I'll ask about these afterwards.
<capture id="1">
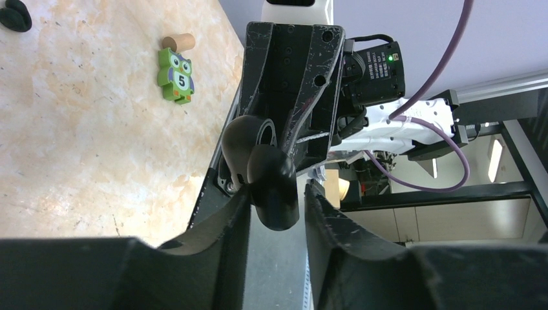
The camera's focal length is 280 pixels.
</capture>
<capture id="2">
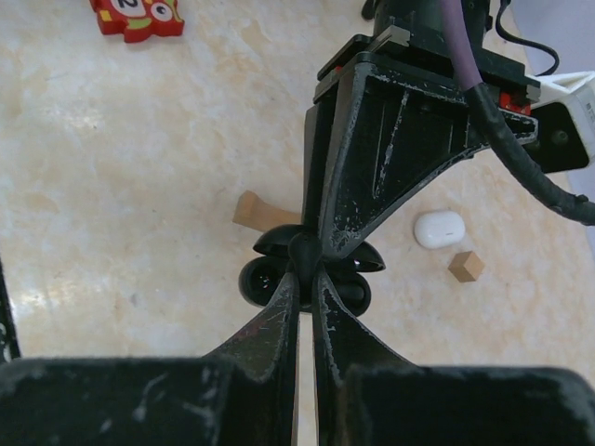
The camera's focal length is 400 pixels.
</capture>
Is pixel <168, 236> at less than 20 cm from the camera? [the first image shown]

no

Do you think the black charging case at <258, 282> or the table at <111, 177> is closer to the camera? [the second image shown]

the black charging case

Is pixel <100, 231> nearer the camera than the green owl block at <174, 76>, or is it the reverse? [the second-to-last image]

pixel <100, 231>

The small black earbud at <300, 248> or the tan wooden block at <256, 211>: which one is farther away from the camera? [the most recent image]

the tan wooden block

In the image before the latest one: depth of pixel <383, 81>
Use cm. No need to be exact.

roughly 27 cm

